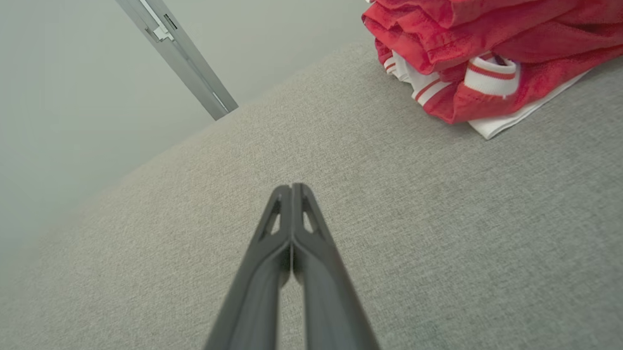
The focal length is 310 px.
Q: Give me the depth of point <203, 137>.
A: 436 mm
Q: Give me the depth of point <281, 98>.
A: 396 mm
Q: Give me the depth of point <363, 330>.
A: 60 mm
Q: Give me the depth of point <41, 296>.
A: 328 mm
Q: Give me the depth of point <81, 79>.
A: 668 mm
